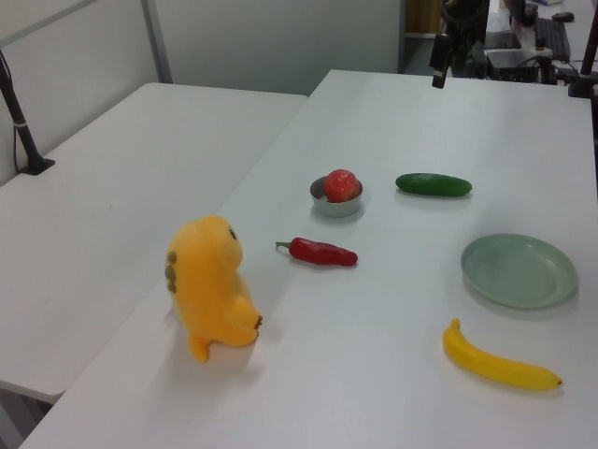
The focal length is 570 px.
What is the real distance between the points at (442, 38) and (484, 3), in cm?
9.0
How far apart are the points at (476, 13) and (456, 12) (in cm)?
3.3
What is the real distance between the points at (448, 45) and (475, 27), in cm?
12.6
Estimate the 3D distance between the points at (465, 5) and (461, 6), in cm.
0.8
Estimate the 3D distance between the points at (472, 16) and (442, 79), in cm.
11.7
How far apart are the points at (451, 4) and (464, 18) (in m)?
0.03
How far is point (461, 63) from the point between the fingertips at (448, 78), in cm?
4.7
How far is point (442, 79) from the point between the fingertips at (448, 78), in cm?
5.3
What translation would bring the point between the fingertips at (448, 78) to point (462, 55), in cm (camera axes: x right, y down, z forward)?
2.9, -4.5, 0.7
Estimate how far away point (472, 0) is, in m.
0.95
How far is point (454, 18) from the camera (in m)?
0.98
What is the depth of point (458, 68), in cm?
110.9
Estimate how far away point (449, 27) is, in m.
0.99
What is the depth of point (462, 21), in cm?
97.7
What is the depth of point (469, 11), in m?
0.96
